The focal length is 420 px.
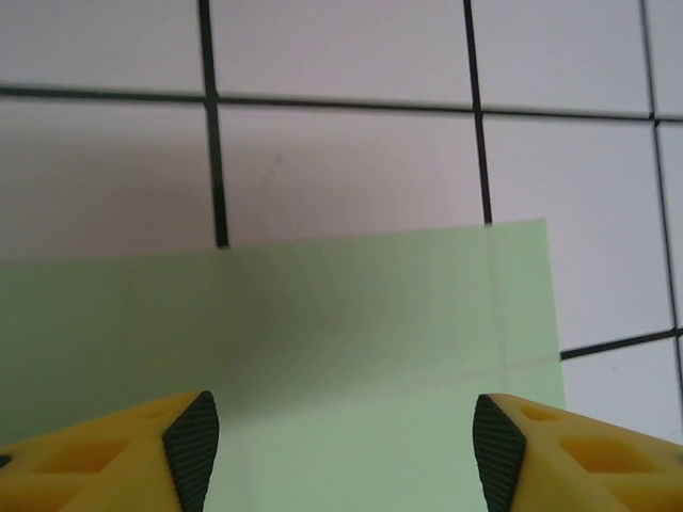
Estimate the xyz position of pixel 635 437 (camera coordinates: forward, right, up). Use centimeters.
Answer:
(6.8, 4.8, -2.9)

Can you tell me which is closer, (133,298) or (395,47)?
(133,298)

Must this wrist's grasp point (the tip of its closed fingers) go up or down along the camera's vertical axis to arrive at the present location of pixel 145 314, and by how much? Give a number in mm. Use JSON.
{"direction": "up", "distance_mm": 18}

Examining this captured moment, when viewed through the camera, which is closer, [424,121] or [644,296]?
[424,121]

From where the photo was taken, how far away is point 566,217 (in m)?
0.176

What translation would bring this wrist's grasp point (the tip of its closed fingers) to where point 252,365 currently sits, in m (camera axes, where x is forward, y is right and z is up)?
(0.038, -0.029, 0.001)

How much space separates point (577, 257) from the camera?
0.177 m

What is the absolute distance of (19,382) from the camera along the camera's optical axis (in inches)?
4.38

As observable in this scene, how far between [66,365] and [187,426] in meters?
0.060

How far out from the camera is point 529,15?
17.4 centimetres

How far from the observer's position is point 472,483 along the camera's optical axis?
15.6cm

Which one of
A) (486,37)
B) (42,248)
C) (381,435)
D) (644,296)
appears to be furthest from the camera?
(644,296)

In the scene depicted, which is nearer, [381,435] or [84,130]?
[84,130]

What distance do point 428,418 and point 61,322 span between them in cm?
12.1

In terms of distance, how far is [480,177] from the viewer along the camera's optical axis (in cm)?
16.2

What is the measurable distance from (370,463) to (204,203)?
102mm

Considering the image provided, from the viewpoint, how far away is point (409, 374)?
0.489ft

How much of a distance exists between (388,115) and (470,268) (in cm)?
6.4

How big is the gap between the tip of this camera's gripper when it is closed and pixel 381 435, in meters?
0.059

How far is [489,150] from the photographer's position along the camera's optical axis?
0.164m

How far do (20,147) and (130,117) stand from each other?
0.096ft

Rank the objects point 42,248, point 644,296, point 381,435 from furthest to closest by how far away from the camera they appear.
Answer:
point 644,296
point 381,435
point 42,248

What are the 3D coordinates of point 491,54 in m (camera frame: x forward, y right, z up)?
(0.167, 0.060, 0.081)

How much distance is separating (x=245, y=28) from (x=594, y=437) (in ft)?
0.468

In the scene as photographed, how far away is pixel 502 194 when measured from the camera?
165mm

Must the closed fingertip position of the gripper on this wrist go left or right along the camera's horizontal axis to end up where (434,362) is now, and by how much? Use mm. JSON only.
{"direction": "right", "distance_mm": 33}

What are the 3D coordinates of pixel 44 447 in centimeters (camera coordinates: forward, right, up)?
(6.6, -4.7, -3.0)
